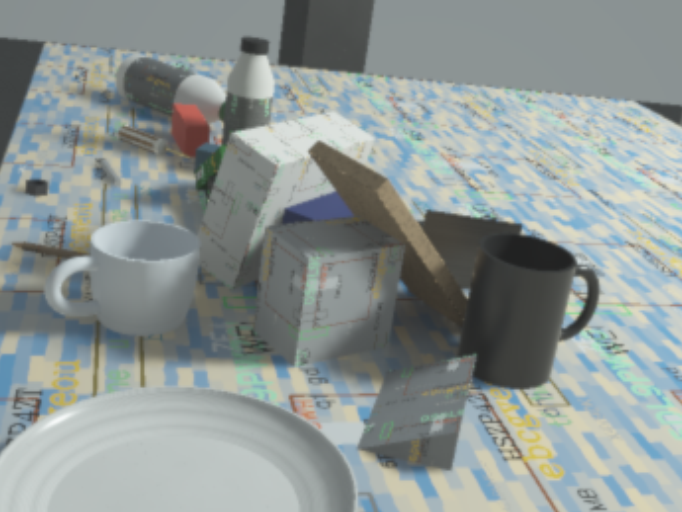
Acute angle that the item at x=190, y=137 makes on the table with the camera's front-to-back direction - 22 deg
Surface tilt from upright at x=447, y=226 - 0 deg
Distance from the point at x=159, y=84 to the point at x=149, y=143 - 0.152m
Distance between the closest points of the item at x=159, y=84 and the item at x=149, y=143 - 0.087m
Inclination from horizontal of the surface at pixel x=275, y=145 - 14 deg
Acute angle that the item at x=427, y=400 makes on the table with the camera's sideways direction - 77 deg
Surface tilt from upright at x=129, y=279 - 2 deg
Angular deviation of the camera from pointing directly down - 67 deg
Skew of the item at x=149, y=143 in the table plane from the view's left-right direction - 37 deg
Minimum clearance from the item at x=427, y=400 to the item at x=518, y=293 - 0.018m
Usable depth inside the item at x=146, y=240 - 0.054m
